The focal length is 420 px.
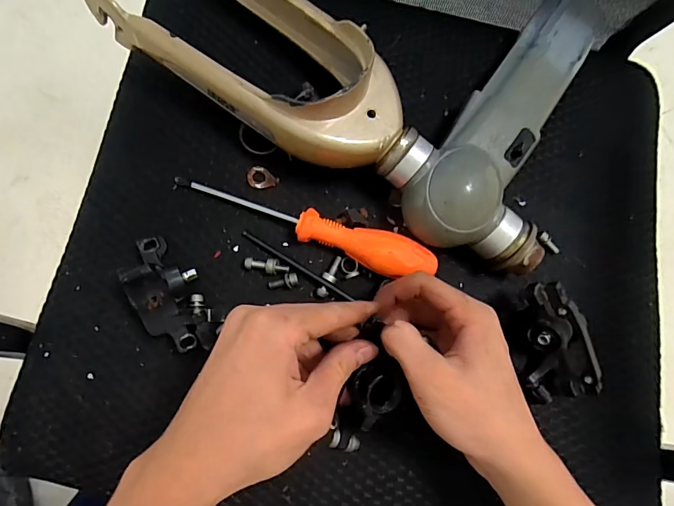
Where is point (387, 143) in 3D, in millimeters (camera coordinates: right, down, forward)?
(35, -76, 293)

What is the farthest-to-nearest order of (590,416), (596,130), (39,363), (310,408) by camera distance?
(596,130), (590,416), (39,363), (310,408)

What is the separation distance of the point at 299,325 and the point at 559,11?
348 millimetres

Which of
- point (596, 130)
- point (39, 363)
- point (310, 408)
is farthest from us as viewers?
point (596, 130)

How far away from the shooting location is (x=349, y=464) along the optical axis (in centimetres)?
29.1

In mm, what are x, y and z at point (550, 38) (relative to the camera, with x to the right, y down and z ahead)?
(174, -176, 353)

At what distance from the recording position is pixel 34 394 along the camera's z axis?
0.273 metres

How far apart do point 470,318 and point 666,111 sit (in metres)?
0.979

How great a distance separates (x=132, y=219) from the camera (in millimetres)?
294

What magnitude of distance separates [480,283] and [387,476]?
0.158 metres

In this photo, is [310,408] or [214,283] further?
[214,283]

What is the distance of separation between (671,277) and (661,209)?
0.146 meters

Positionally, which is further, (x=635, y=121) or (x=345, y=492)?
(x=635, y=121)

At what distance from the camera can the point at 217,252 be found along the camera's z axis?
0.998 feet

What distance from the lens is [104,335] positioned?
27.9 centimetres

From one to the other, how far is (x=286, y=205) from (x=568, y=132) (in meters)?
0.247

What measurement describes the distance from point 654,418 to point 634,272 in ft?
0.364

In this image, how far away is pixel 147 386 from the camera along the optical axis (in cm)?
28.2

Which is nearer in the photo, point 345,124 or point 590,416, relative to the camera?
point 345,124

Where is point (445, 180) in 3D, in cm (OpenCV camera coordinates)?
(7.4, -5.0, 29.2)

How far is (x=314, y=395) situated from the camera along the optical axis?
22.1cm

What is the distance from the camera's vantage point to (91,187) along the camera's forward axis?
0.309 m

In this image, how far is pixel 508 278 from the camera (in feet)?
1.118
